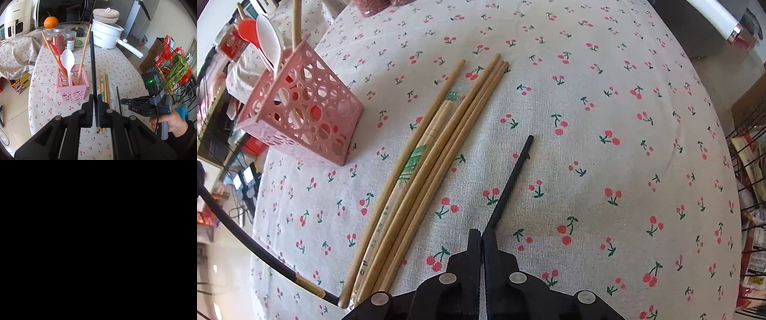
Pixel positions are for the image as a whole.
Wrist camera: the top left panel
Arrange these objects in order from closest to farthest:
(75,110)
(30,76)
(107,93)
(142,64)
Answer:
(75,110), (107,93), (30,76), (142,64)

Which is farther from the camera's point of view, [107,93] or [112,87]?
[112,87]

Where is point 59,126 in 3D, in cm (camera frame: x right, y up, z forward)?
(-3.3, -4.5, 5.3)

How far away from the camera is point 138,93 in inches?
12.98

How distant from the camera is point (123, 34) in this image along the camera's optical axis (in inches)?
22.35

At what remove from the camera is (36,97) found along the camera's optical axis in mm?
200

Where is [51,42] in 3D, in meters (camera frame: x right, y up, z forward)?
(-0.270, 0.215, 0.378)

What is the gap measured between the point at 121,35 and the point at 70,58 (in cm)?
60.5

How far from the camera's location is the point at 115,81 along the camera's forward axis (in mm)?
344

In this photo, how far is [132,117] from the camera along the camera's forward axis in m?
0.063

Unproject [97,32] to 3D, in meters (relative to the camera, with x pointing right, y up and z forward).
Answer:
(0.016, 0.289, 0.424)

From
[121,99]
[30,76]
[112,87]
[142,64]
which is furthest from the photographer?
[142,64]

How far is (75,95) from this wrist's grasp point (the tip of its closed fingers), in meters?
0.093

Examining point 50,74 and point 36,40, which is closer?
point 50,74

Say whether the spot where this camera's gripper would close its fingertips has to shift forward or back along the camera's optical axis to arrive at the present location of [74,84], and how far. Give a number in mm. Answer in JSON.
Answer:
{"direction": "forward", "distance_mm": 89}

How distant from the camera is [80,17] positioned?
1.528 ft

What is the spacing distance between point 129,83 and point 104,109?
12.75 inches

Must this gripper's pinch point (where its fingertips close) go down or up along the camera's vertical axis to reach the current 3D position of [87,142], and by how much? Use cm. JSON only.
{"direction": "down", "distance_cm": 15.5}

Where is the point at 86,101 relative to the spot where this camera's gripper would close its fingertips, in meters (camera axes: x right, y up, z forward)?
(-0.029, -0.048, 0.118)

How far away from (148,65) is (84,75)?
1.107 m

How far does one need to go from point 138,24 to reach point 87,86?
0.789 m

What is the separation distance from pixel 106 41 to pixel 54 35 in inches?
12.73

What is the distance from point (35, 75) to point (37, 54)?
314 mm

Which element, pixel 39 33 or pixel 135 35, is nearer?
pixel 39 33

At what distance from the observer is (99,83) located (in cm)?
30.9

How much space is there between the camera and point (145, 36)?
1857 mm

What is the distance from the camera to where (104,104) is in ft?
0.296
